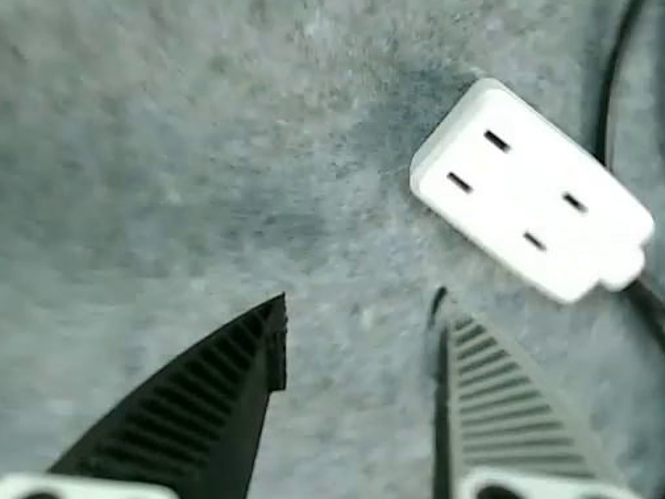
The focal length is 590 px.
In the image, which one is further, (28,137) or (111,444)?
(28,137)

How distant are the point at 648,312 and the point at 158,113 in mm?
135

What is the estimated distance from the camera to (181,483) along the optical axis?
0.081 m

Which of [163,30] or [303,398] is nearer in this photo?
[163,30]

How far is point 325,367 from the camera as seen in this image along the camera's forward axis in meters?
0.166

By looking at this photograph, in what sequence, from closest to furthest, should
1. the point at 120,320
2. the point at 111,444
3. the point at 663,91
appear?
1. the point at 111,444
2. the point at 663,91
3. the point at 120,320

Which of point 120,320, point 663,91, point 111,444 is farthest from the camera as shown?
point 120,320

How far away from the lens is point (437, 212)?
142 mm

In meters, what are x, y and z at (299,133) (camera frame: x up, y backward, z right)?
(0.029, -0.149, -0.008)

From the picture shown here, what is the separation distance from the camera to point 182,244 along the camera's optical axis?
159 mm

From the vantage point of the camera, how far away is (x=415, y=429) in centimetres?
17.0

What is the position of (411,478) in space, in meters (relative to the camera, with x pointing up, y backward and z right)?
(-0.065, -0.174, 0.022)

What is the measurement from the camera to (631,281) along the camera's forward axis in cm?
15.2

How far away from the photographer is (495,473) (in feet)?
0.260

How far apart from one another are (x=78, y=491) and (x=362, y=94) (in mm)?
107

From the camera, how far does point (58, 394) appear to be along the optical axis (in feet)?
0.566

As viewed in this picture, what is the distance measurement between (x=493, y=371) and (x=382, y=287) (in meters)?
0.060

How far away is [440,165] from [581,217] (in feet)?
0.110

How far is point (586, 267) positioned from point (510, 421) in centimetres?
6.3

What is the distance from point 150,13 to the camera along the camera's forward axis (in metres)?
0.144

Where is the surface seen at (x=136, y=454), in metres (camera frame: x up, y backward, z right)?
(-0.029, -0.084, -0.027)
